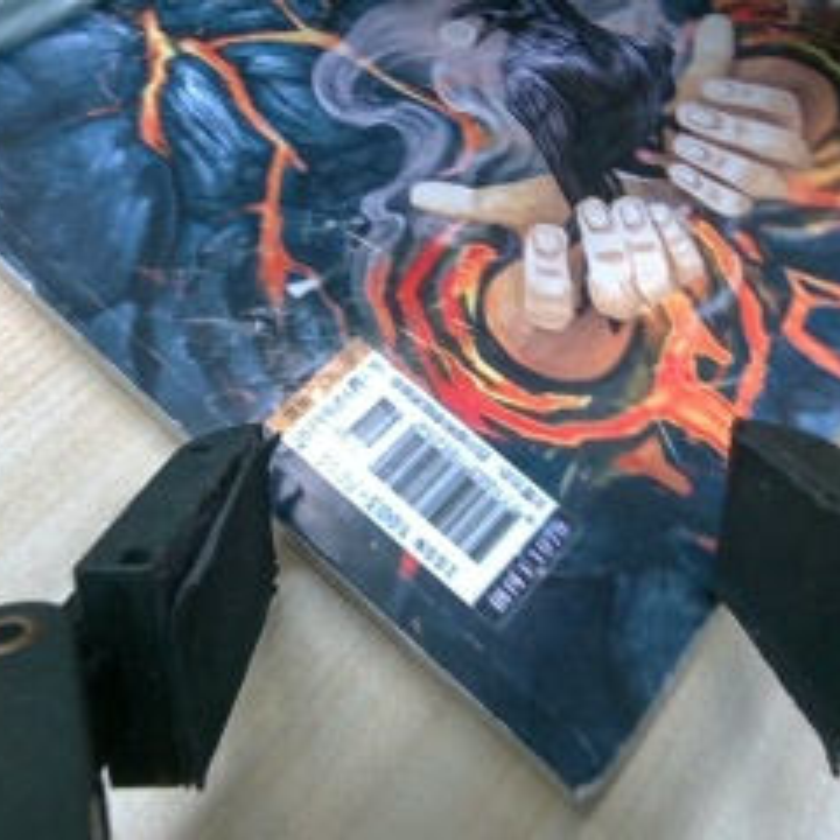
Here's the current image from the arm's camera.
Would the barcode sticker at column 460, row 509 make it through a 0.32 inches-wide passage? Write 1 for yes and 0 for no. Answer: 0
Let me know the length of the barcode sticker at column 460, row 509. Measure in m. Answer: 0.043 meters or so.
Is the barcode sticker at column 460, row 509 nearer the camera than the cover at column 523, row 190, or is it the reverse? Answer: The nearer one is the barcode sticker.
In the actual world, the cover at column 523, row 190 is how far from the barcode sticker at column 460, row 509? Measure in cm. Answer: Close to 6.1 centimeters.
